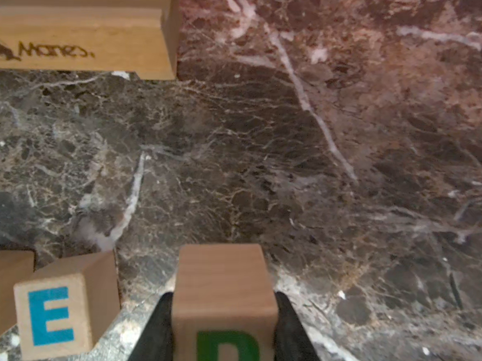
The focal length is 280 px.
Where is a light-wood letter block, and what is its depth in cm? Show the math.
Pixel: (223, 316)
Endpoints: (171, 316), (278, 313)
Apparent size = √((278 − 171)² + (316 − 313)²) = 107 px
Physical size ≈ 3.0 cm
Distance = focal length × physical size ÷ apparent size = 280 × 3.0 ÷ 107 = 7.9 cm
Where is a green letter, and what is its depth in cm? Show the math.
Pixel: (210, 339)
Endpoints: (197, 358), (259, 357)
Apparent size = √((259 − 197)² + (358 − 357)²) = 62 px
Physical size ≈ 1.8 cm
Distance = focal length × physical size ÷ apparent size = 280 × 1.8 ÷ 62 = 8.1 cm
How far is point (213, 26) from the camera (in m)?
0.142
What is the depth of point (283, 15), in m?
0.141
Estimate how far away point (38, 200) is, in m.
0.141
